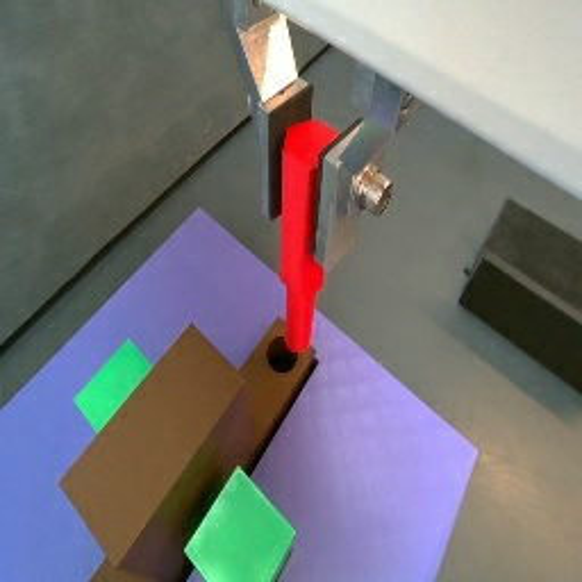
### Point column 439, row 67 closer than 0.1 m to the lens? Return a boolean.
true

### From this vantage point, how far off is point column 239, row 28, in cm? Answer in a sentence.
The range from the camera to point column 239, row 28 is 11.3 cm.

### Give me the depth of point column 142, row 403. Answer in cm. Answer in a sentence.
The camera is separated from point column 142, row 403 by 12.6 cm.

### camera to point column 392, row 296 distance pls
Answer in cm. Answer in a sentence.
From where the picture was taken, point column 392, row 296 is about 31.6 cm away.

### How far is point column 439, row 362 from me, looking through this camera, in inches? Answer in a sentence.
Measured from the camera, point column 439, row 362 is 11.4 in away.

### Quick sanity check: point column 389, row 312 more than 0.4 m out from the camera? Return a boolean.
false

